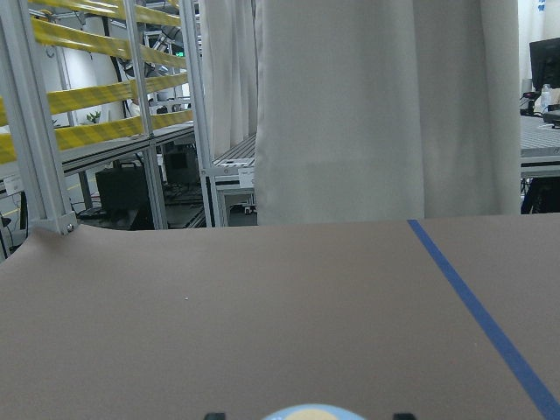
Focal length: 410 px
- Tell me the distance from the camera to the spot at 434,86. I need it in cm.
= 94.9
- How much distance separates the camera from the pale curtain at 376,105? I need it in cm.
= 94.9
- The spot at 395,161 farther than the spot at 493,277 by? I need it in cm.
= 65.0
- Checking: how far is the spot at 489,51 from my camera right now? I need it in cm.
= 86.1
- Please report the distance between the lens and the spot at 528,224. I need it in cm.
= 41.2
- How far back from the lens is the spot at 374,234? I need it in cm.
= 41.9
- Is distance camera to the spot at 168,382 smaller than 30 centimetres?
= yep
